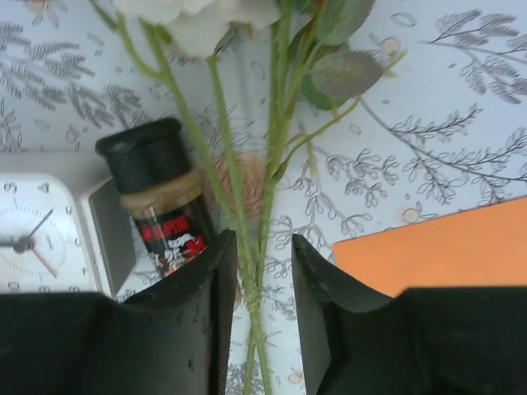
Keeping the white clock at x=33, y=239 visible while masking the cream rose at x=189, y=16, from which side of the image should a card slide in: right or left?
right
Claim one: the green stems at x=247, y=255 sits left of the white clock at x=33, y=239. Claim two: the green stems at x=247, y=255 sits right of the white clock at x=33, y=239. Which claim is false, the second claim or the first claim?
the first claim
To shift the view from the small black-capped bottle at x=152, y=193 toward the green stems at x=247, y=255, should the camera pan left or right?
right
